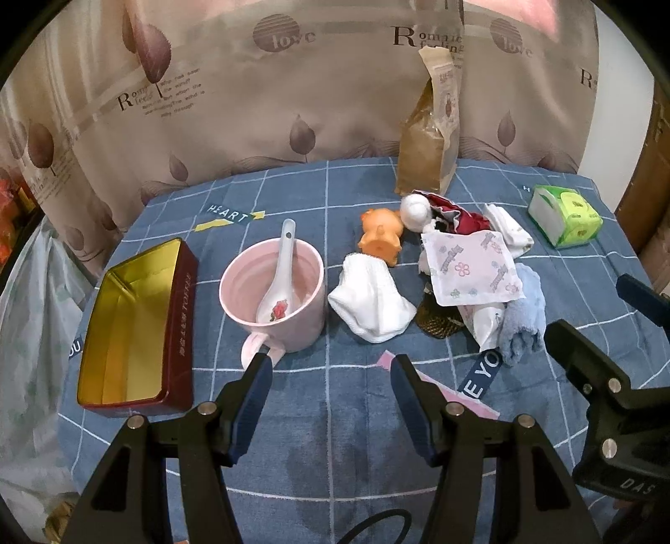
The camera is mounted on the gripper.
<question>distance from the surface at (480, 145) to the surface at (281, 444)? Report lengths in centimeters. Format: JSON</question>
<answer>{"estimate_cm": 63.4}</answer>
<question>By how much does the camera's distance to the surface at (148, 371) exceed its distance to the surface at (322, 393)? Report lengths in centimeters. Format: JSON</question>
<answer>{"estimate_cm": 3.4}</answer>
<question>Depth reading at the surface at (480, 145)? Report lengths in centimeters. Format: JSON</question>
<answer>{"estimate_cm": 43.0}</answer>
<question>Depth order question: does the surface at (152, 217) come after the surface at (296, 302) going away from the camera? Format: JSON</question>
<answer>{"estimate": true}</answer>
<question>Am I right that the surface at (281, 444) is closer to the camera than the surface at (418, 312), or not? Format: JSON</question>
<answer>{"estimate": true}</answer>
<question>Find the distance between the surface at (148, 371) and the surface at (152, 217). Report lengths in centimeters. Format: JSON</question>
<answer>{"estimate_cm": 37.5}</answer>
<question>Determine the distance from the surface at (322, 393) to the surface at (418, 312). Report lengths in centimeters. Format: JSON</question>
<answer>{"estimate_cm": 12.9}</answer>
